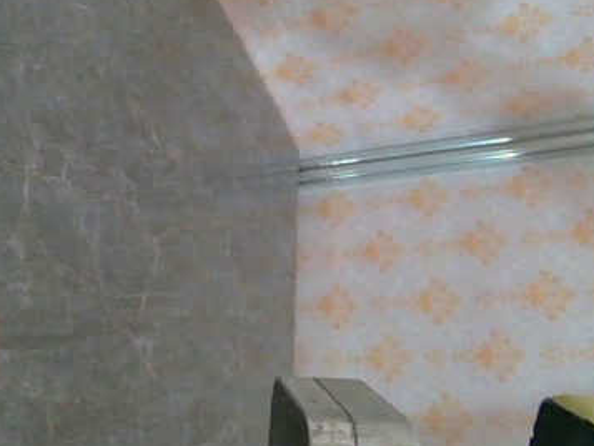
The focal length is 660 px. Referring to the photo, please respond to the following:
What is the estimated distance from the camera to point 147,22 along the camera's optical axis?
0.483m

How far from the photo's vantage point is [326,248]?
0.915 meters

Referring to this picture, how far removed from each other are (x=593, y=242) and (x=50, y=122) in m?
0.674

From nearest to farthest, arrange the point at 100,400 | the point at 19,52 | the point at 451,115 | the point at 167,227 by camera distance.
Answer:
the point at 19,52
the point at 100,400
the point at 167,227
the point at 451,115

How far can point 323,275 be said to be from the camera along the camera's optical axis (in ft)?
2.949

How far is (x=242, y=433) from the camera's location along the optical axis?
1.933 ft

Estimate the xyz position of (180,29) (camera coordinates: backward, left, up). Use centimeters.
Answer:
(-54.5, 9.9, 16.6)

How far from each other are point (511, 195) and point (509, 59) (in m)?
0.186

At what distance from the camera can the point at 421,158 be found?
0.912m

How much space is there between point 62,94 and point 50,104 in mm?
15

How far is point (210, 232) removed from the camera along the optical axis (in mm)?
567

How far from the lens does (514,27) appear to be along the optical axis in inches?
28.46

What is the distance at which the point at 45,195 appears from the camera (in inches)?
13.42

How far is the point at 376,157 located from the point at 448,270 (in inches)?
7.23

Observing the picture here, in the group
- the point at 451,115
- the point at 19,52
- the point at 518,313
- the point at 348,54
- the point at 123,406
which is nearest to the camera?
the point at 19,52

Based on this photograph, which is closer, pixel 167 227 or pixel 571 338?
pixel 167 227

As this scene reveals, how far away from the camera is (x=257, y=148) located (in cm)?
72.4

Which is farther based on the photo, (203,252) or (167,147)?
(203,252)

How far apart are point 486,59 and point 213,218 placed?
387mm

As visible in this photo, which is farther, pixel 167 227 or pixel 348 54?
pixel 348 54

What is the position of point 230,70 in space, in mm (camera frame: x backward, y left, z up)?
(-662, 69, 156)

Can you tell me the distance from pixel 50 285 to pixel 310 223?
620 millimetres

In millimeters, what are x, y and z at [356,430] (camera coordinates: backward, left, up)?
(-134, -11, -41)
